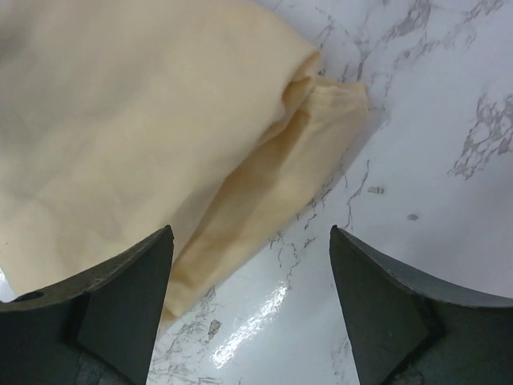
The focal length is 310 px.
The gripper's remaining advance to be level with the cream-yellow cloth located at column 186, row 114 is 2.4 inches.
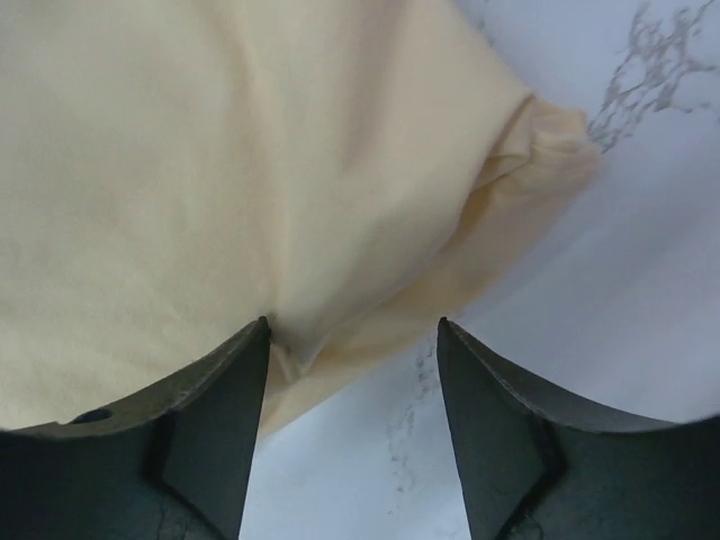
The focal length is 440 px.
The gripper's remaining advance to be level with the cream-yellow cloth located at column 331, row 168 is 1.3 inches.
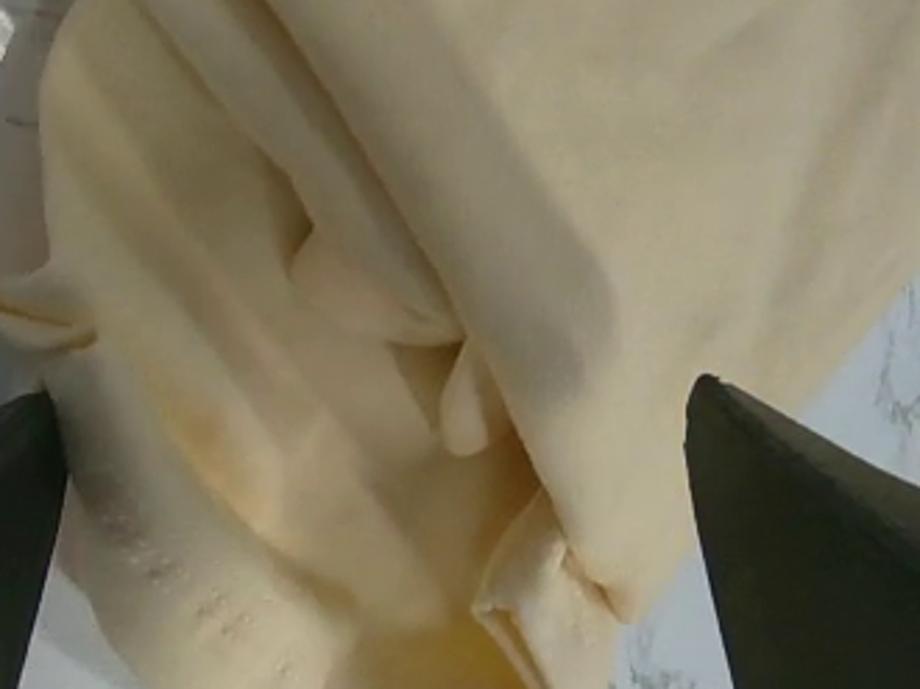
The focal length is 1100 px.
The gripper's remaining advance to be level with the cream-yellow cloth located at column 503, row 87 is 1.0 inches.
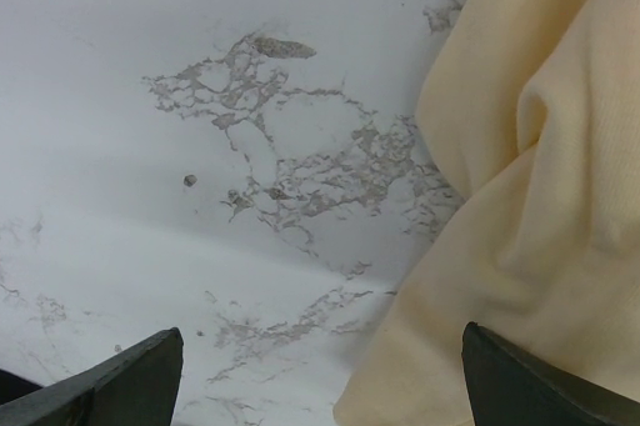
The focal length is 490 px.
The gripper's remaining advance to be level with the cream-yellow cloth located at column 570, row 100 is 0.4 inches.
